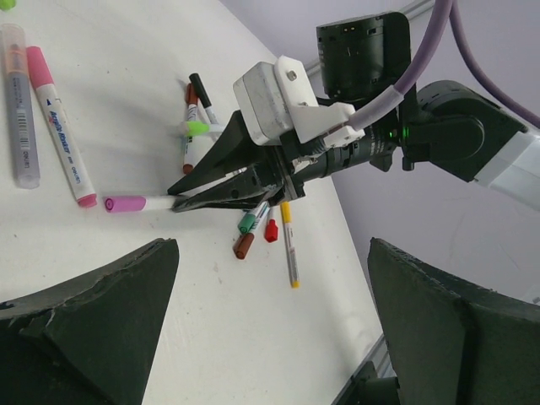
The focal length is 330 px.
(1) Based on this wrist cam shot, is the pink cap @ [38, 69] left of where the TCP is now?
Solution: Yes
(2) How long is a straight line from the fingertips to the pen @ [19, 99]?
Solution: 0.197 metres in a straight line.
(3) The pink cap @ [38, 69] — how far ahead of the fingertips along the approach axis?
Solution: 0.140 metres.
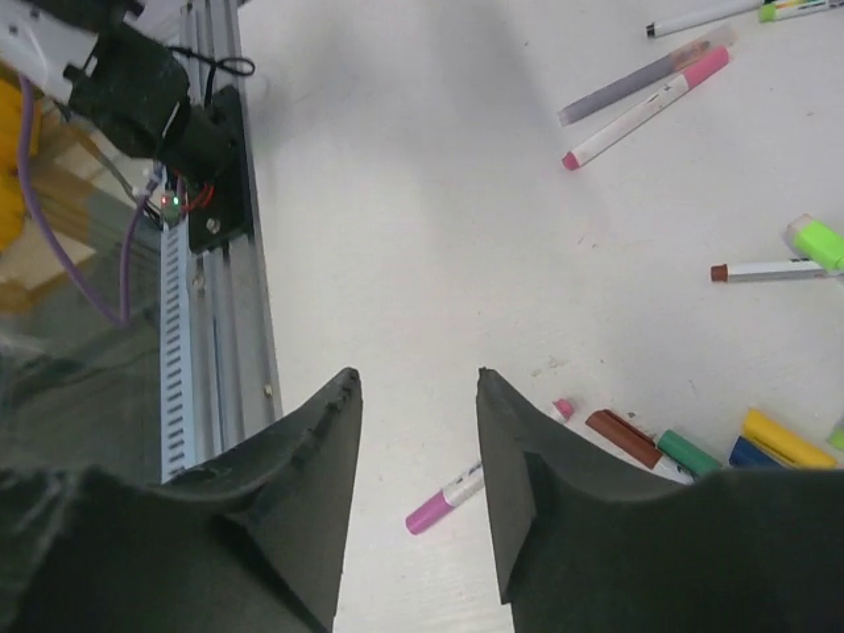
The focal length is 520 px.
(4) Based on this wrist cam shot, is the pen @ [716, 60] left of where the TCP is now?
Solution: No
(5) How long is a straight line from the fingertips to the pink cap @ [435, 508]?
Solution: 0.190 metres in a straight line.
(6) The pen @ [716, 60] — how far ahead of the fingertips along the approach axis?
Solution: 0.262 metres.
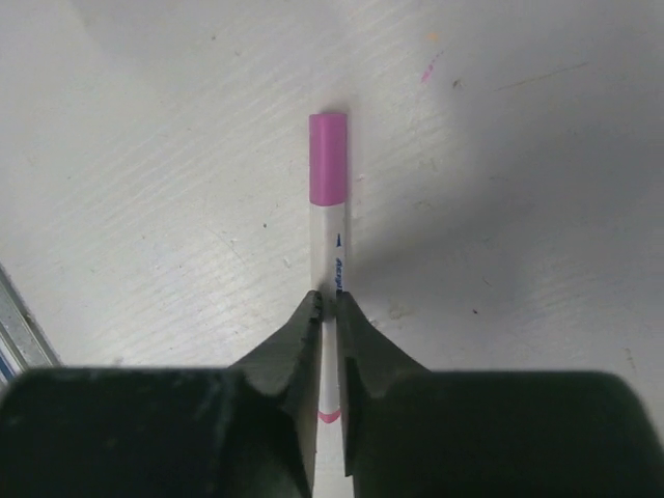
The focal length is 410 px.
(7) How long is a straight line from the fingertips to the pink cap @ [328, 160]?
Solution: 0.050 metres in a straight line.
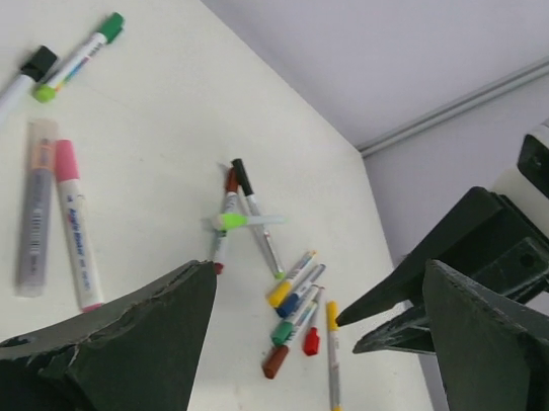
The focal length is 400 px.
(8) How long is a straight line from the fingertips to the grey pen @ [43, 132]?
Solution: 0.225 metres in a straight line.
